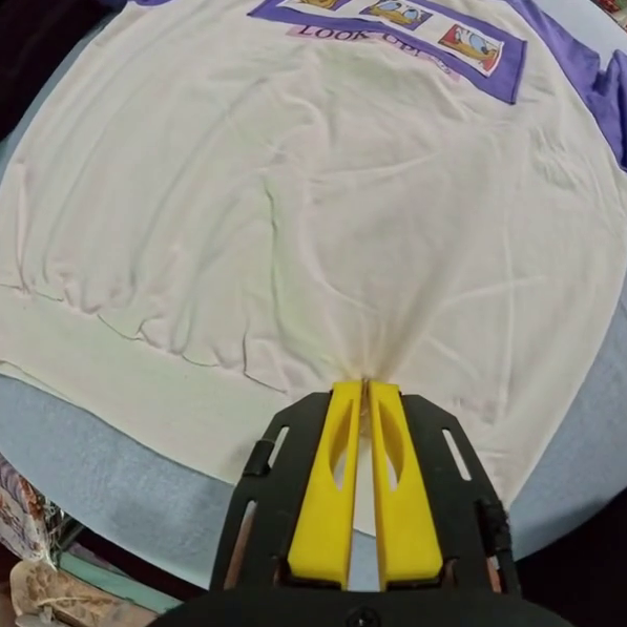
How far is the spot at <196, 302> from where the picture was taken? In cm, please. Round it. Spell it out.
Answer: sixteen centimetres
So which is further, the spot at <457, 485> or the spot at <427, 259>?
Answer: the spot at <427, 259>
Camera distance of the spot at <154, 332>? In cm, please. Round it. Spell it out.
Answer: sixteen centimetres
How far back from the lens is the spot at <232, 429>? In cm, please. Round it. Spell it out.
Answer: sixteen centimetres
